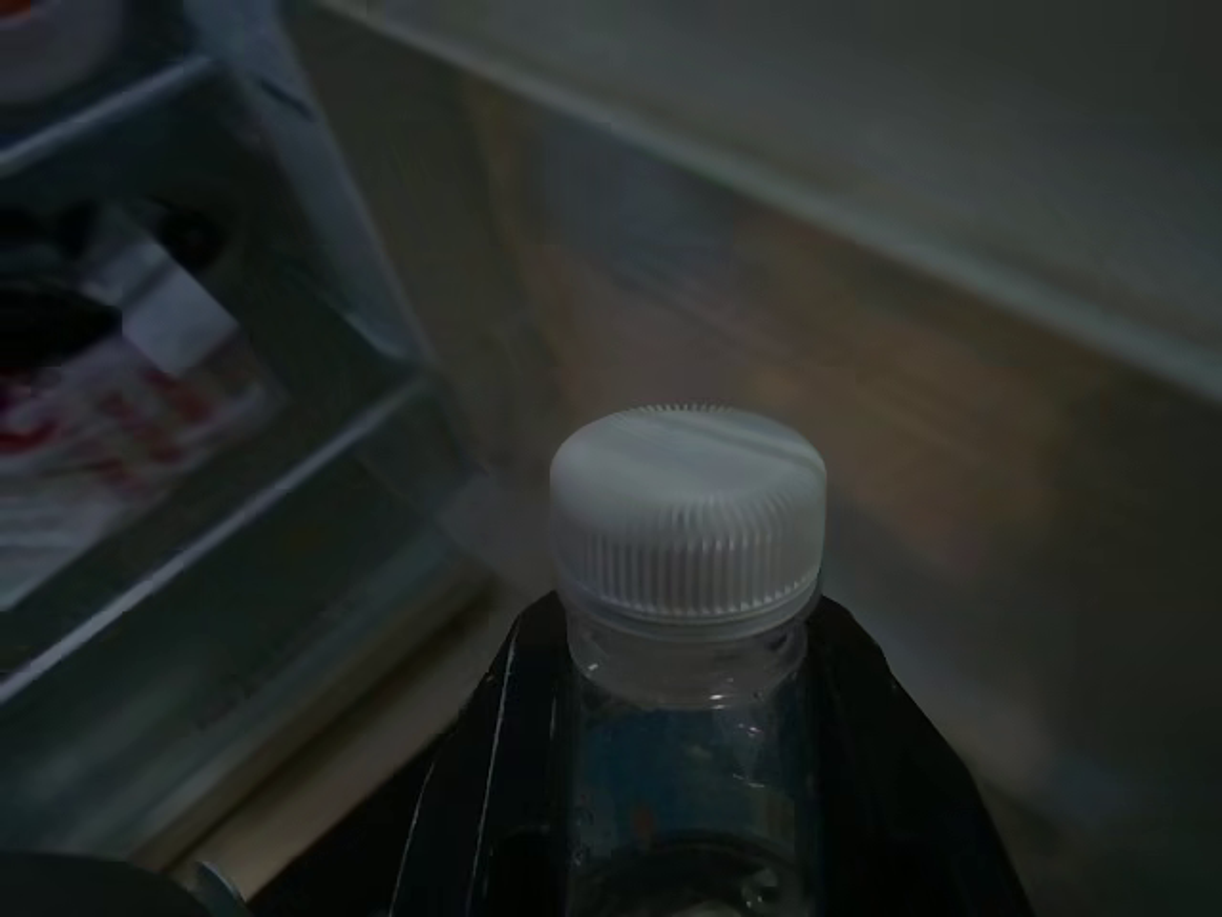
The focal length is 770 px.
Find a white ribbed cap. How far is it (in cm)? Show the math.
Location: (690, 511)
Endpoints: (552, 523), (823, 523)
Apparent span = 823 - 552 = 271 px
Physical span ~ 2.6 cm
Distance = focal length * physical span / apparent span = 770 * 2.6 / 271 = 7.4 cm
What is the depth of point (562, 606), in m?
0.080
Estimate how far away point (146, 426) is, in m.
0.493
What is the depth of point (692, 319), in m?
0.248
